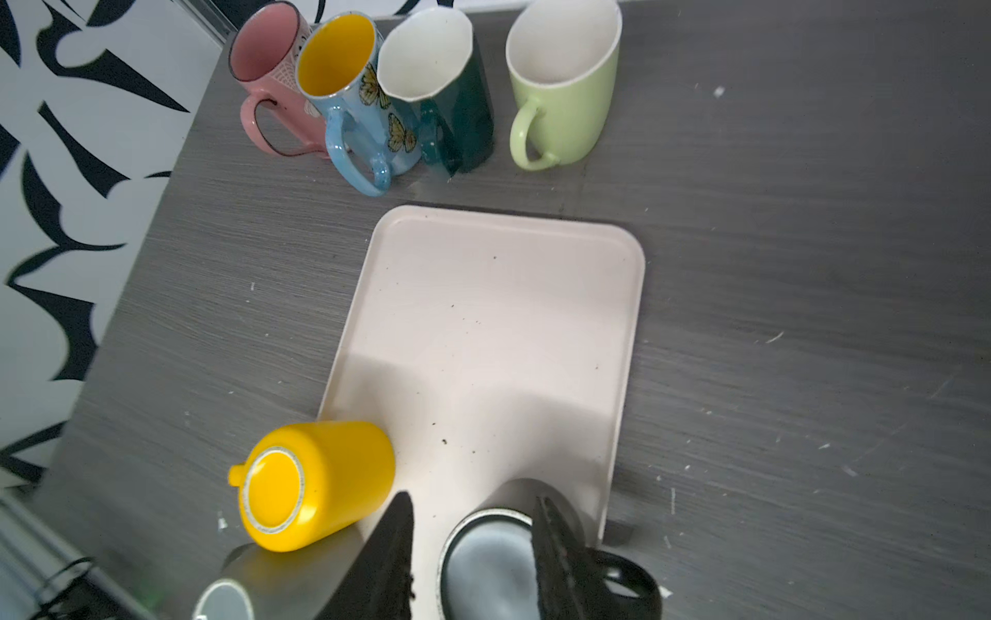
Question: Suppose the grey mug at (x=280, y=569) is centered in the frame; which way should the camera turn to center the black mug at (x=486, y=564) instead, left or right?
Answer: right

Question: Is the x-value of the grey mug at (x=280, y=569) larger than that of the black mug at (x=486, y=564) in the image?
Answer: no

